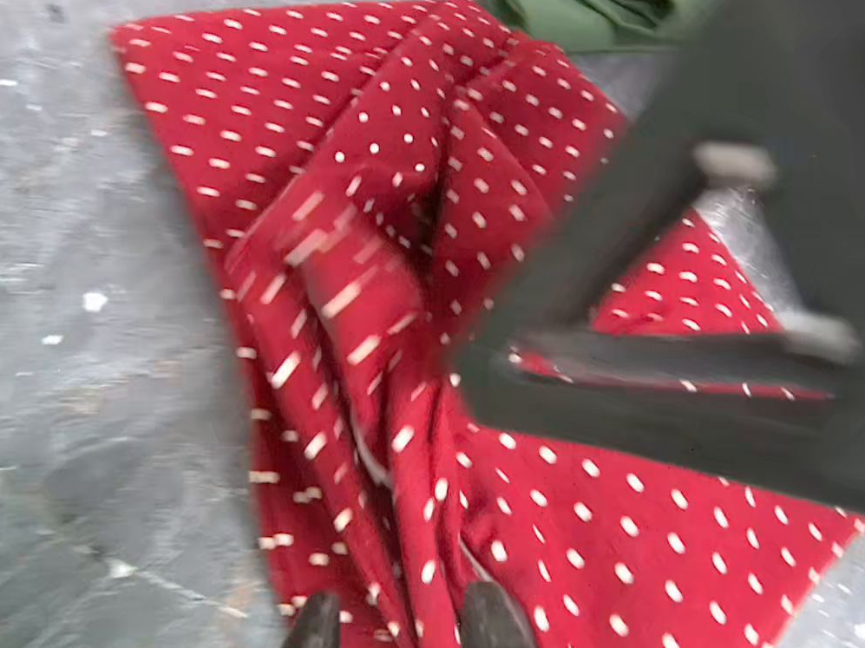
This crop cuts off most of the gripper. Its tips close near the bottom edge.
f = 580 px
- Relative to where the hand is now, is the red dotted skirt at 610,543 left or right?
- Right.
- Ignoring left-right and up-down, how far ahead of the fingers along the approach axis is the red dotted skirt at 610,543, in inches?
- 2.6 in.
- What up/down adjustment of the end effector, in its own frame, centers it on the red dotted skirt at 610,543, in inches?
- Down 2.1 in.
